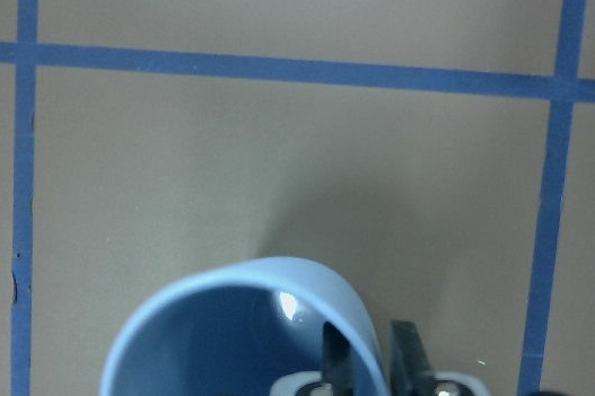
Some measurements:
- What forward advance puts the fingertips level with the cup at (232, 328), in cm? No need to be exact. Just the number.
= 6
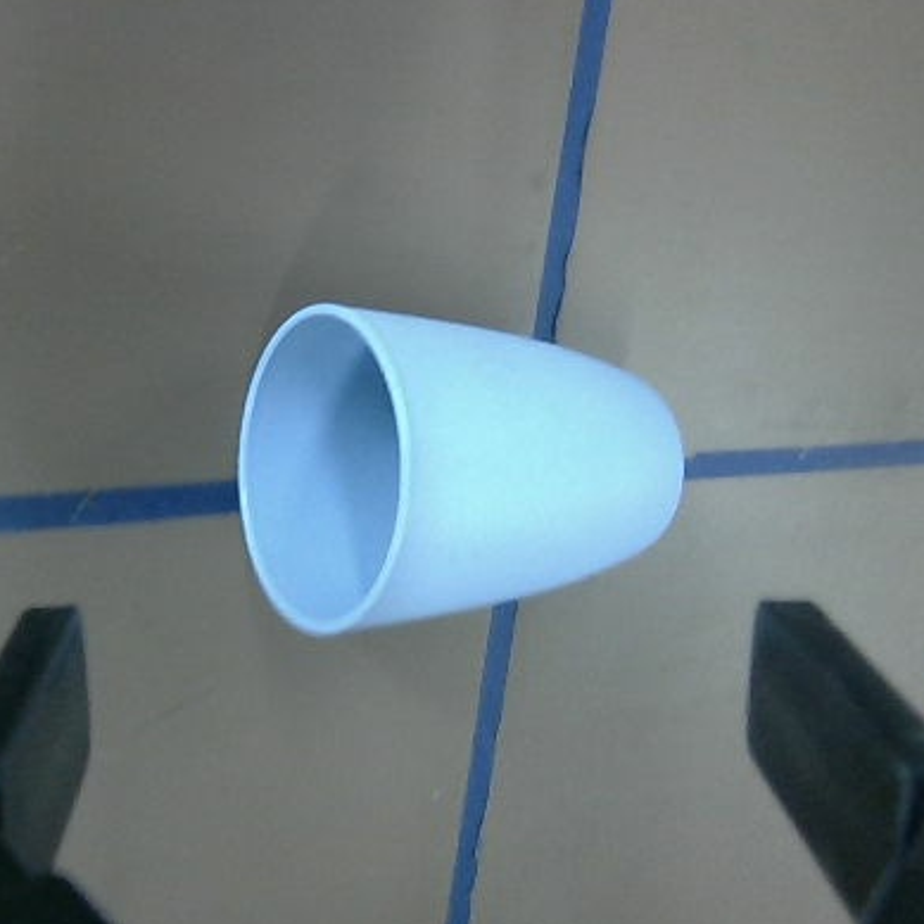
- What forward advance puts the fingertips level with the cup at (435, 469), in cm? No need to be exact. Just the number.
= 8
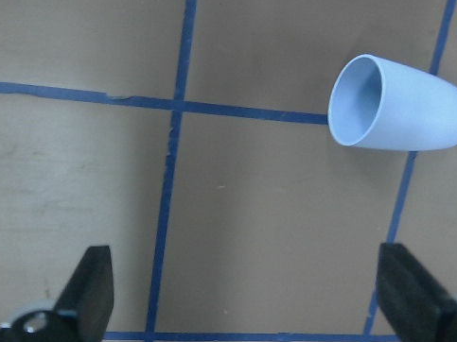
- What forward advance puts the fingertips level with the cup at (388, 105), in cm? No need to be exact. Just the number.
= 19
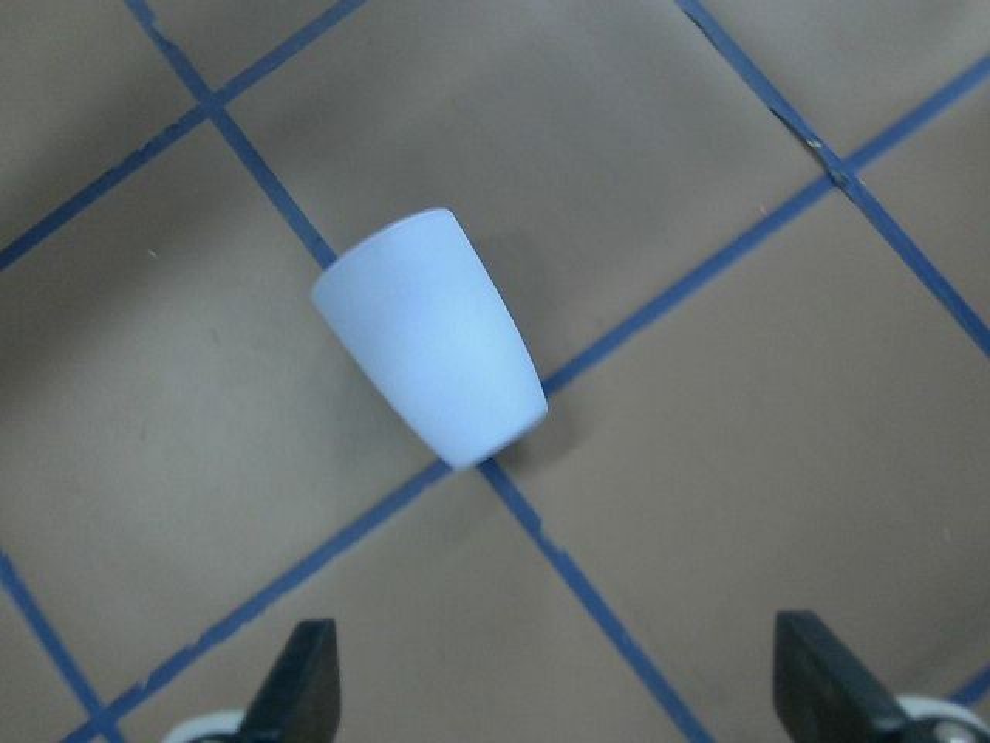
- What forward advance puts the fingertips level with the cup at (410, 301), in cm? No need to be exact. Just the number.
= 15
